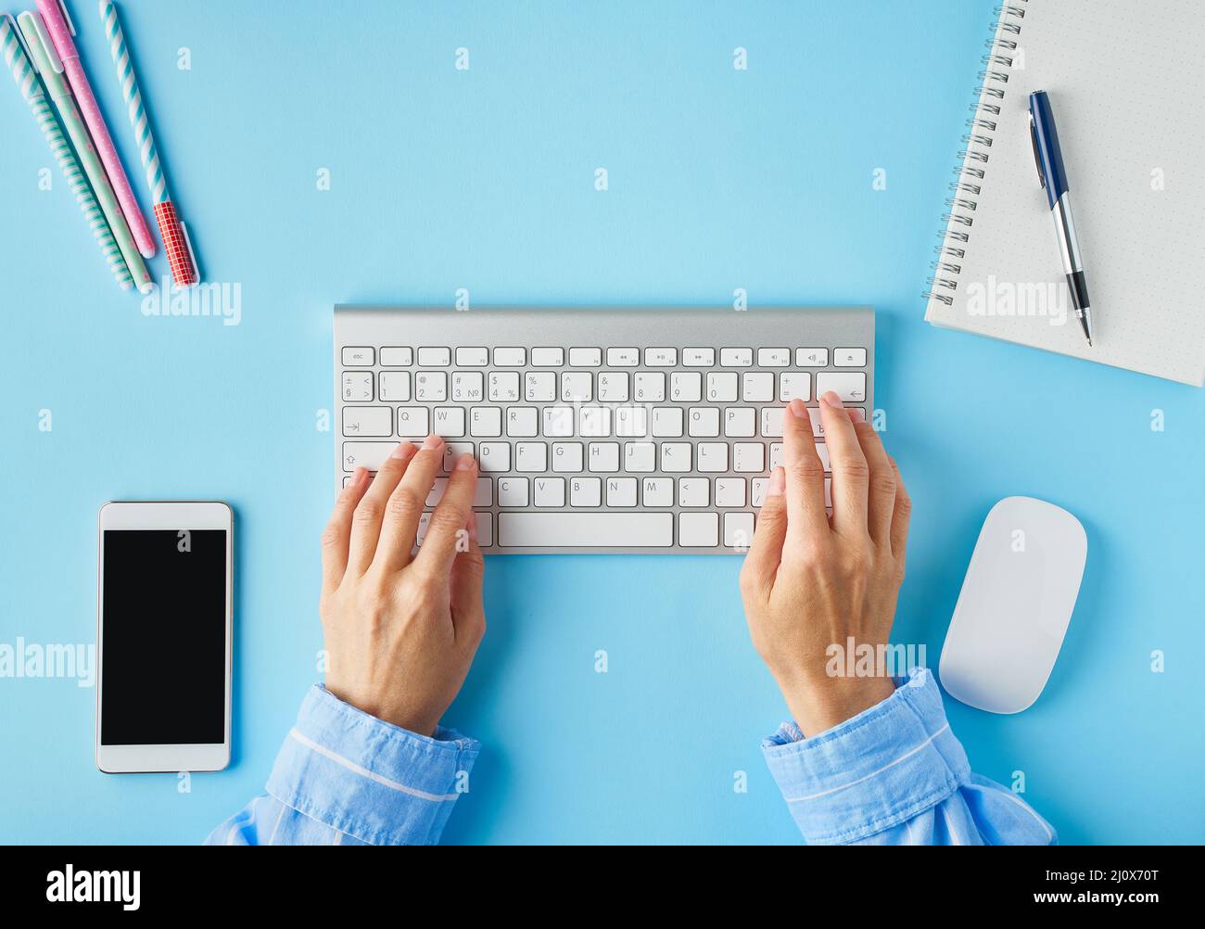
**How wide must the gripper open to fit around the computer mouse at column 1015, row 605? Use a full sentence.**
Side to side, the width of the computer mouse at column 1015, row 605 is about 2.2 inches.

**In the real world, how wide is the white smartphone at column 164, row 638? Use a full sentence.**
The estimated width of the white smartphone at column 164, row 638 is 2.8 inches.

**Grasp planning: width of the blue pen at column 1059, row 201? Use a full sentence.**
To fit around the blue pen at column 1059, row 201, the fingers should spread 0.4 inches.

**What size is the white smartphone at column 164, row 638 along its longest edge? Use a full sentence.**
End to end, the white smartphone at column 164, row 638 spans about 5.5 inches.

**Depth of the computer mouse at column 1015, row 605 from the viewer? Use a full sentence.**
The computer mouse at column 1015, row 605 appears at a camera distance of 21.5 inches.

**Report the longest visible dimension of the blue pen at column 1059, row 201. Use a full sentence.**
A ruler laid along the blue pen at column 1059, row 201 would read about 5.2 inches.

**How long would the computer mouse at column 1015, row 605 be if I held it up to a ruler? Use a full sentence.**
The actual length of the computer mouse at column 1015, row 605 is close to 4.4 inches.

